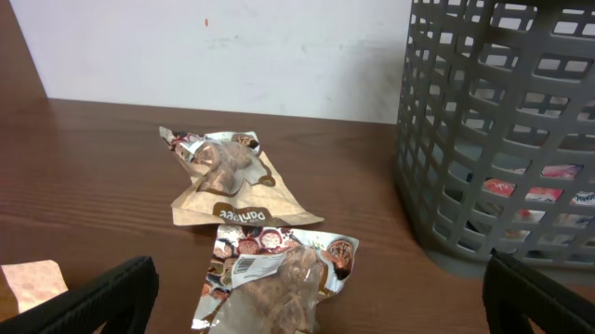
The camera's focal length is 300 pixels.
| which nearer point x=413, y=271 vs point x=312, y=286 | Point x=312, y=286. |
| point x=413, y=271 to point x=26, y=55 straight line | 77.0 cm. |
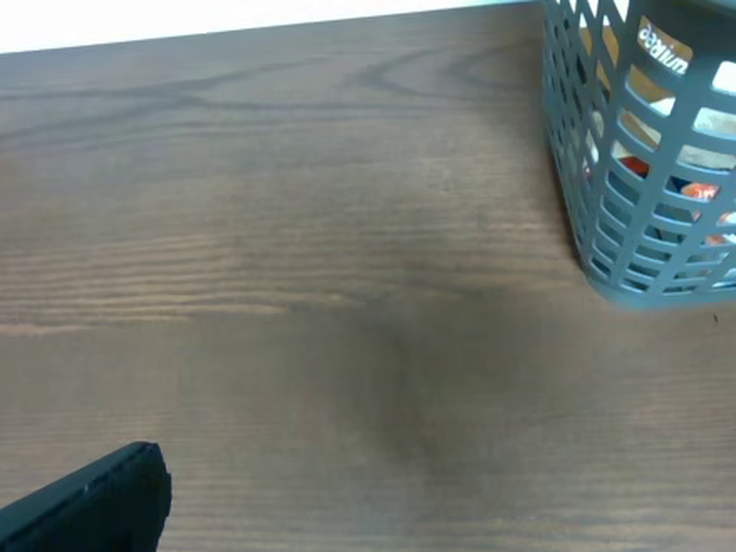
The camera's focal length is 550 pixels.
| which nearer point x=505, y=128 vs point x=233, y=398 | Point x=233, y=398. |
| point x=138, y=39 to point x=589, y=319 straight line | 56.4 cm. |
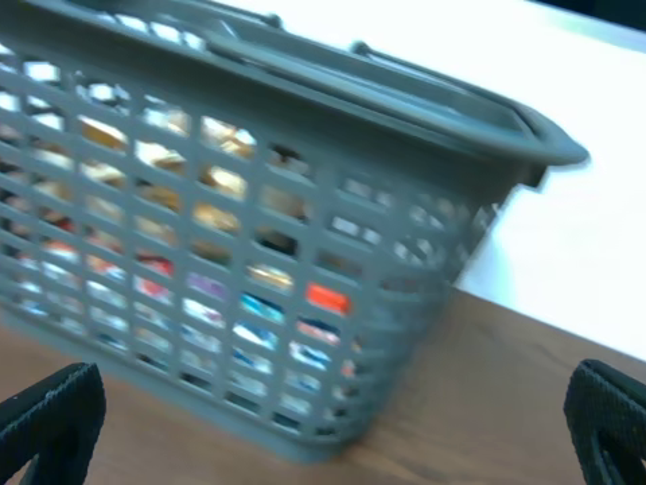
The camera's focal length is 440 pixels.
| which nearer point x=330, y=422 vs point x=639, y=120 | Point x=330, y=422. |
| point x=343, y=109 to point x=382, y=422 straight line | 30.6 cm. |
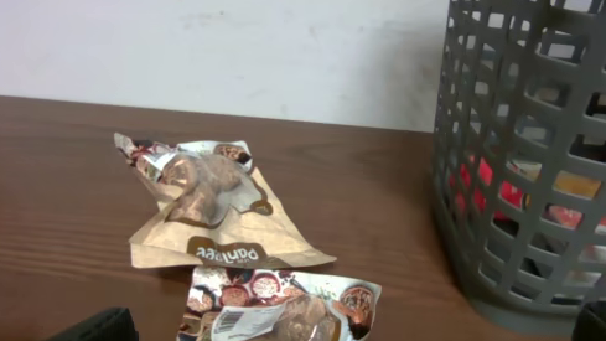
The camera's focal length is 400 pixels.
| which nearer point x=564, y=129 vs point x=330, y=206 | Point x=564, y=129. |
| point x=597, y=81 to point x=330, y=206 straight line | 28.4 cm. |
